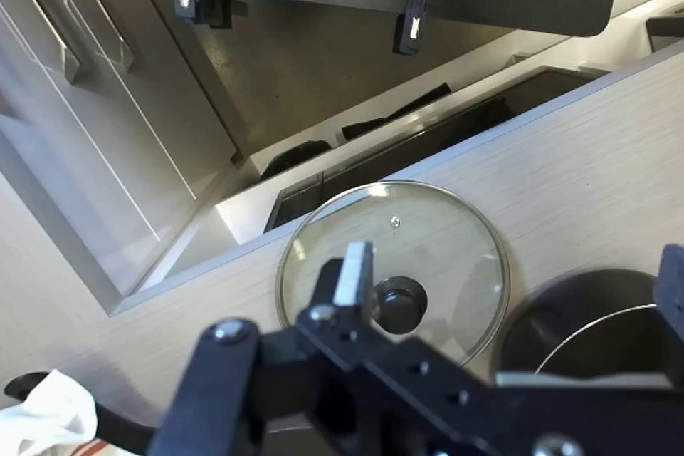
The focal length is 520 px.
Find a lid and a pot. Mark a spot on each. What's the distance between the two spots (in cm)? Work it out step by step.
Lid: at (450, 251), depth ≈ 55.3 cm
Pot: at (579, 308), depth ≈ 51.8 cm
Offset in the image plane ≈ 13.6 cm
Depth offset = 55.3 - 51.8 = 3.5 cm
Straight-line distance = √(offset in the image plane² + depth offset²) = √(13.6² + 3.5²) = 14.0 cm
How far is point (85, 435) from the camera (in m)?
0.46
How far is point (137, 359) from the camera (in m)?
0.56
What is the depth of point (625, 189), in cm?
56.0
